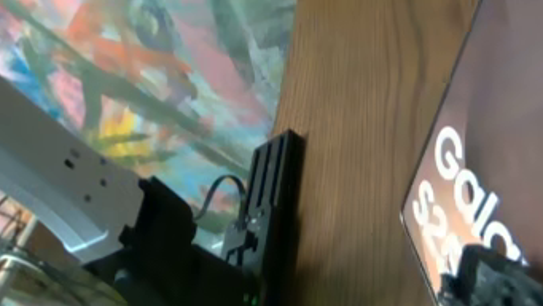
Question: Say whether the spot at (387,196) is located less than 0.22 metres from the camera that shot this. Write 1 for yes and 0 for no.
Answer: 0

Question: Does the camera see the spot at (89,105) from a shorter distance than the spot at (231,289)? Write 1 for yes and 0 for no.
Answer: 0

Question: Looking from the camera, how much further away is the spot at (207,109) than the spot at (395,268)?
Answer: Approximately 0.74 metres

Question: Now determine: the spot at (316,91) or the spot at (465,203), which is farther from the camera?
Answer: The spot at (316,91)

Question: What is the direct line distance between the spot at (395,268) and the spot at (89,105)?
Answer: Approximately 0.98 metres

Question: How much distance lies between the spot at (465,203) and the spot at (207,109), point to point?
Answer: Approximately 1.04 metres

